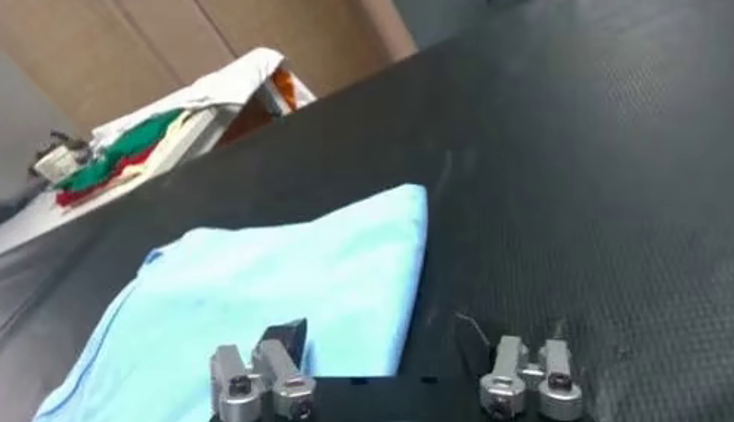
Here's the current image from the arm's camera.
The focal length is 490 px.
Given the point at (189, 61) and the point at (607, 84), return the one farther from the camera. the point at (189, 61)
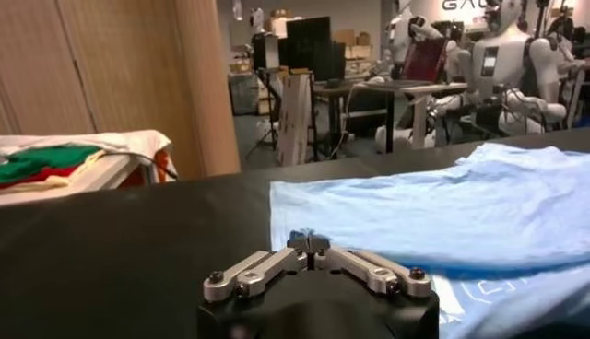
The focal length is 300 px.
Given the point at (299, 97) and the point at (170, 39), return the one farther from the camera. the point at (299, 97)
